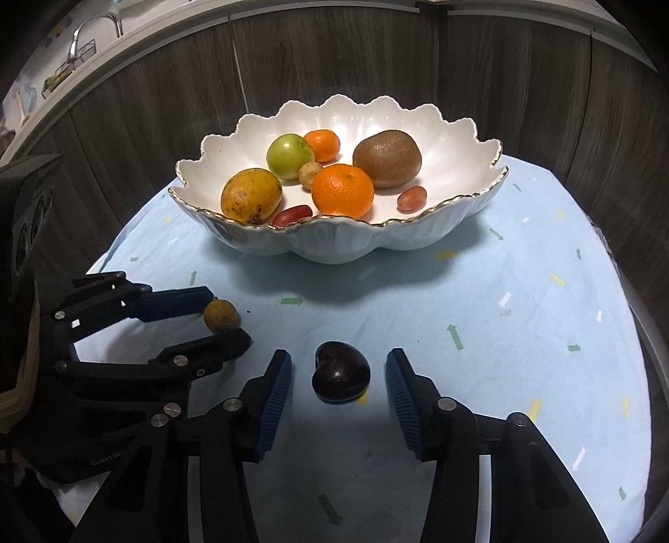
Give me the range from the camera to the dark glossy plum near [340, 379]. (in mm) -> 106 mm
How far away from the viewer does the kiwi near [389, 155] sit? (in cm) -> 19.0 cm
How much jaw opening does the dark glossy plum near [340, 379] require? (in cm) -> 2.5 cm
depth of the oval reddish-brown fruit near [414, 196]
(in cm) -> 19.2 cm
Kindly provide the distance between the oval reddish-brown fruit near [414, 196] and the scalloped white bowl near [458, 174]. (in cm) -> 5.7 cm
